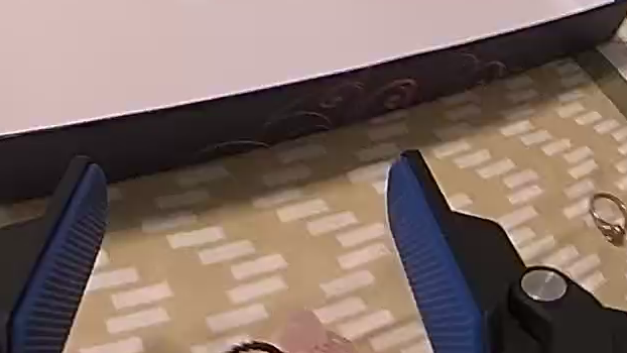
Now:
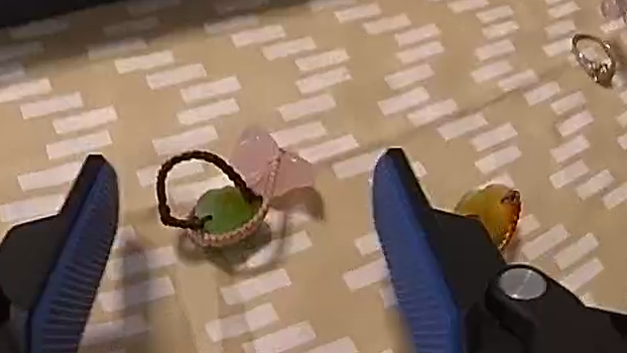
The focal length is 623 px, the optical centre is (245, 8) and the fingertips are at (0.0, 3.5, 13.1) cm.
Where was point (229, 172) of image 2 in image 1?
out of view
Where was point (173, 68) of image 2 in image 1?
[223, 244]
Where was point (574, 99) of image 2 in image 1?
[588, 261]
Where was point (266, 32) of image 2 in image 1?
[309, 206]
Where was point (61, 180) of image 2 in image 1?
out of view
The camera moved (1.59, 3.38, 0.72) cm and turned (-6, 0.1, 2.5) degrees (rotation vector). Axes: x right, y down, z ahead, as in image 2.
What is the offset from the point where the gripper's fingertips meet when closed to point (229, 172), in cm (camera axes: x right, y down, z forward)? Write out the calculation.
Same point in image 1: out of view, so can't triangulate
Depth ~ 14.5 cm
Right of the camera = (x - centre x) * depth / focal length = (229 - 245) * 14.5 / 623 = -0.4 cm
Down from the camera = (y - centre y) * depth / focal length = (172 - 8) * 14.5 / 623 = 3.8 cm
Offset = (right, down, depth) - fingertips = (-0.4, 3.8, 14.5) - (0.0, 3.5, 13.1) = (-0.4, 0.3, 1.4) cm
Would the fingertips close on that exact spot? maybe
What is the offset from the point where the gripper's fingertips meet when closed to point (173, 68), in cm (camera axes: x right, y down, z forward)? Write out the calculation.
Same point in image 1: (223, 244)
Lens distortion: too large to triangulate
Depth ~ 17.0 cm
Right of the camera = (x - centre x) * depth / focal length = (173 - 245) * 17.0 / 623 = -2.0 cm
Down from the camera = (y - centre y) * depth / focal length = (68 - 8) * 17.0 / 623 = 1.6 cm
Offset = (right, down, depth) - fingertips = (-2.0, 1.6, 17.0) - (0.0, 3.5, 13.1) = (-2.0, -1.9, 3.9) cm
Would the fingertips close on that exact spot? no
